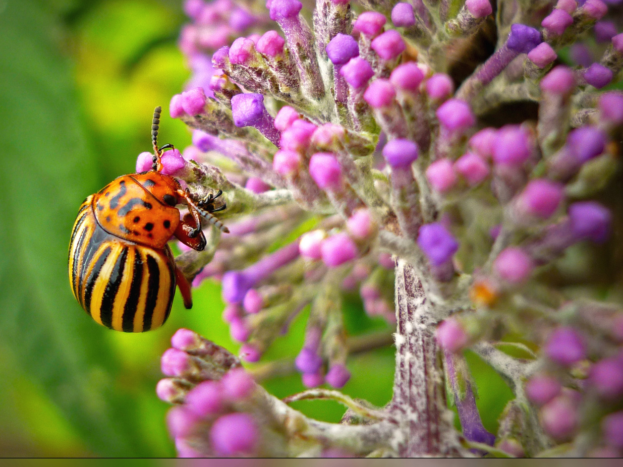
Operator: What distance separates the spot at pixel (x=174, y=270) from the beetle located at (x=136, y=246) in metres?
Robot: About 0.003 m apart.
Operator: Depth estimate for the beetle located at (x=136, y=246), please. In metres, please.
Robot: The camera is 0.044 m from the beetle located at (x=136, y=246).
Operator: How far back from the lens is the spot at pixel (x=245, y=153) in metres?
Robot: Somewhere near 0.042 m.
Operator: Can you tell how far the spot at pixel (x=414, y=314) is from the camera in metres?
Robot: The depth is 0.039 m.
Operator: the camera and the spot at pixel (x=174, y=270) less than 0.09 m apart?
Robot: yes
Operator: please estimate depth for the spot at pixel (x=423, y=329)
In metres, please.
Robot: The depth is 0.038 m.
